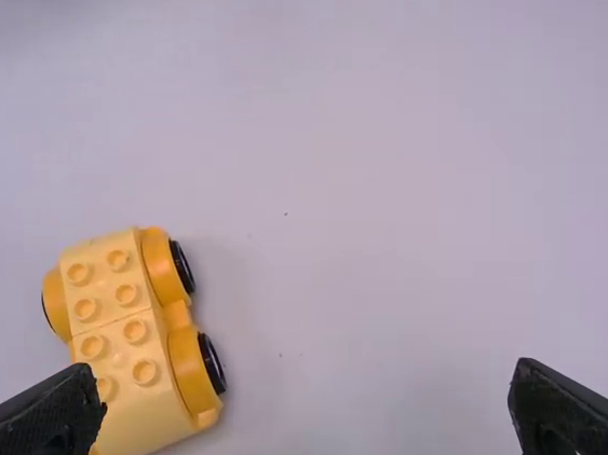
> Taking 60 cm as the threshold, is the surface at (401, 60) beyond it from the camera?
No.
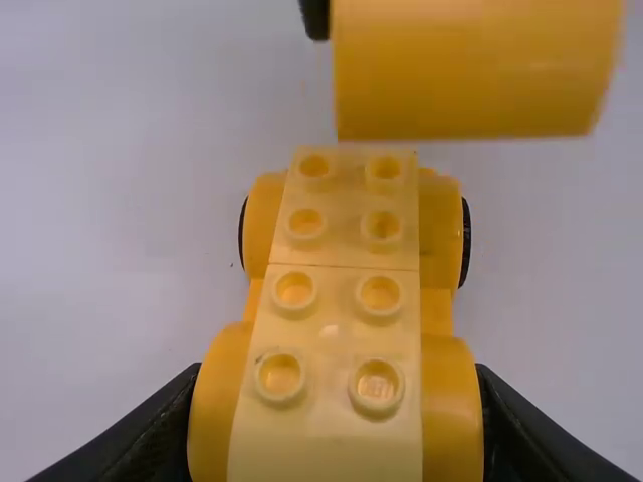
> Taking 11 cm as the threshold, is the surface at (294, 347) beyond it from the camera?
No.
